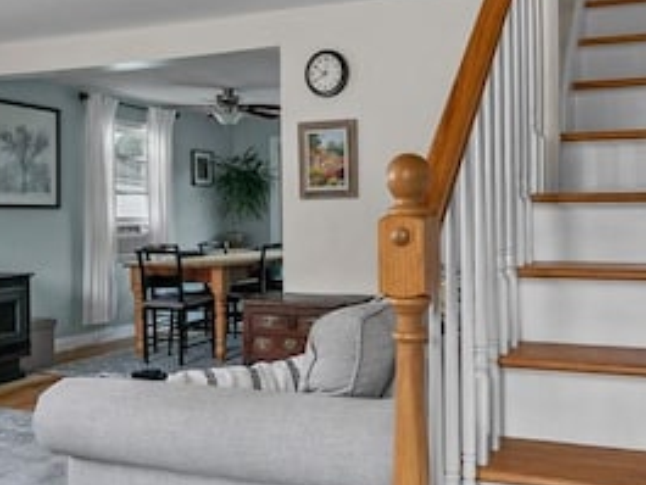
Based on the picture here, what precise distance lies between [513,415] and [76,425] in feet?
3.51

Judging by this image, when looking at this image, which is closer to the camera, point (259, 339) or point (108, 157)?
point (259, 339)

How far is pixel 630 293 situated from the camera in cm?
177

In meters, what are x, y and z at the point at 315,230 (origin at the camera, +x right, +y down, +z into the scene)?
(-0.02, -0.08, 4.57)

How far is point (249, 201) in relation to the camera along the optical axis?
865 centimetres

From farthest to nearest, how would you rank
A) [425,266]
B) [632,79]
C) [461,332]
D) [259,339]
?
[259,339] > [632,79] > [461,332] > [425,266]

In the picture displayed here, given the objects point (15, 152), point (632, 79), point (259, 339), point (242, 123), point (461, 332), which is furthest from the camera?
point (242, 123)

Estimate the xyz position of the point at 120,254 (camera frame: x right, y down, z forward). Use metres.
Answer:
(-1.82, 0.10, 7.40)

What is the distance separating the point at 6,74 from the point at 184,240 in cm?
305

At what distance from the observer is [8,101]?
6338 mm

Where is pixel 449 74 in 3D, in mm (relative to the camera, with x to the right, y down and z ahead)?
(711, -932, 4092)

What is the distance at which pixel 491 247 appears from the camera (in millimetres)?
1652

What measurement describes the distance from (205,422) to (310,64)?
3.11 m

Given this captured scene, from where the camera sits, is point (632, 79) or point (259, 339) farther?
point (259, 339)

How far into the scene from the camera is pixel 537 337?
6.20ft

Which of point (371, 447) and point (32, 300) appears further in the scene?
point (32, 300)

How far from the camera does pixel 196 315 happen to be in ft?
26.7

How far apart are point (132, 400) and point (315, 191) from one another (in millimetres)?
2728

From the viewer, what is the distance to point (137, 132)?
7.62m

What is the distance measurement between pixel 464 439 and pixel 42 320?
5.26 m

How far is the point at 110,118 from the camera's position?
23.2 feet

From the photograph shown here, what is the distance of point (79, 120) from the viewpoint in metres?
6.99

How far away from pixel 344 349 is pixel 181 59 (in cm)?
360
